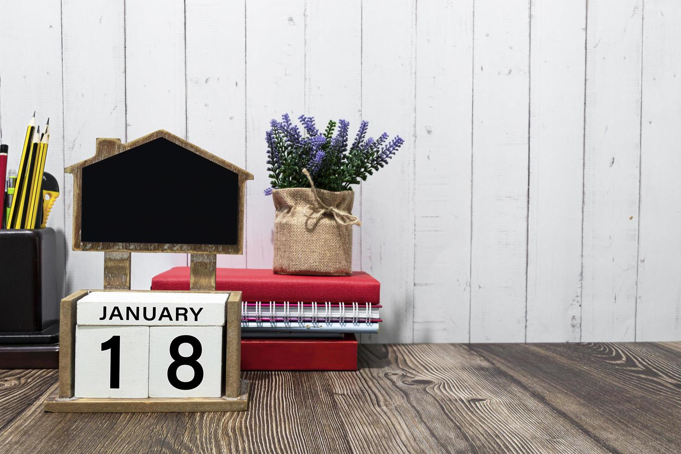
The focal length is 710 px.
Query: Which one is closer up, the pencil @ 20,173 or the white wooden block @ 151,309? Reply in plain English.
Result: Pretty sure it's the white wooden block.
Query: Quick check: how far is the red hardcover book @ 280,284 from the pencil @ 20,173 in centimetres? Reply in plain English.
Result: Close to 24.2 centimeters.
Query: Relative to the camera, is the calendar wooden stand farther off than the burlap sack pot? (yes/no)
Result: no
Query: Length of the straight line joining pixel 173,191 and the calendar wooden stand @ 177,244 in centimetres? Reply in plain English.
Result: Close to 3.9 centimeters.
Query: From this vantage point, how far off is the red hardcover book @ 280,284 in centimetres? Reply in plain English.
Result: Somewhere near 59.4 centimeters.
